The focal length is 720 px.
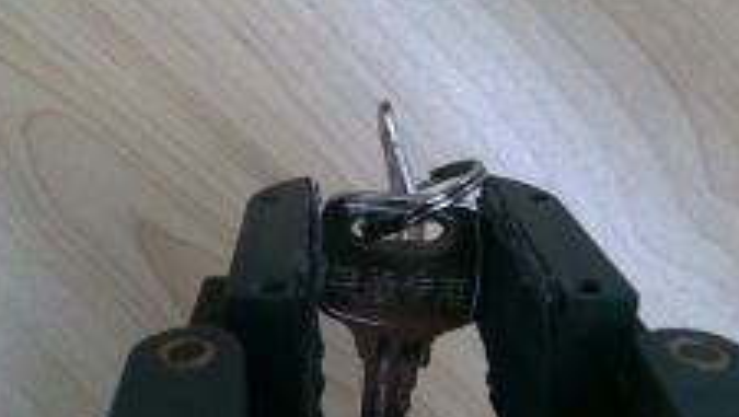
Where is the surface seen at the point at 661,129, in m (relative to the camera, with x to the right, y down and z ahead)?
(0.081, -0.022, 0.201)

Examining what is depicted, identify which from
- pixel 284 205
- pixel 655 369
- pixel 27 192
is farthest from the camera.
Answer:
pixel 27 192

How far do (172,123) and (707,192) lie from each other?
5.88 inches

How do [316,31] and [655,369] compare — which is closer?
[655,369]

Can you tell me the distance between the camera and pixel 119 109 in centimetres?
19.3

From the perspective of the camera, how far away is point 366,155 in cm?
19.6

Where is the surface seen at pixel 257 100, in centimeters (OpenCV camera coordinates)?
(-3.1, -3.0, 19.5)

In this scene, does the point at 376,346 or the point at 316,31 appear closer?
the point at 376,346

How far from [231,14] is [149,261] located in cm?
7.1

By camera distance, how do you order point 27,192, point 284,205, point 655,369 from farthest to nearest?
1. point 27,192
2. point 284,205
3. point 655,369

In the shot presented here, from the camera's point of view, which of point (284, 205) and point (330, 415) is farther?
point (330, 415)

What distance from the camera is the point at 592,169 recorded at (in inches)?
7.88

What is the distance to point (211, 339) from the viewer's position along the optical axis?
0.07 m

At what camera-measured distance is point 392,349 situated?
102 millimetres

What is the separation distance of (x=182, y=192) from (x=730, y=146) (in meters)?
0.15

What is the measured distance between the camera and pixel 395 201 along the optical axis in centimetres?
10.0

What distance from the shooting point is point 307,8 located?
19.6 cm

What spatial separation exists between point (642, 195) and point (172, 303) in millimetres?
133

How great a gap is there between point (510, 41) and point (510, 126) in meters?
0.02

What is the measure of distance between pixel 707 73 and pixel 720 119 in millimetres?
13

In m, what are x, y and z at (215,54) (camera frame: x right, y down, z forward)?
(-0.043, -0.043, 0.194)

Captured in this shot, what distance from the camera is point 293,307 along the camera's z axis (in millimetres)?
76

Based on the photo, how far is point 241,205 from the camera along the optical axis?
194mm
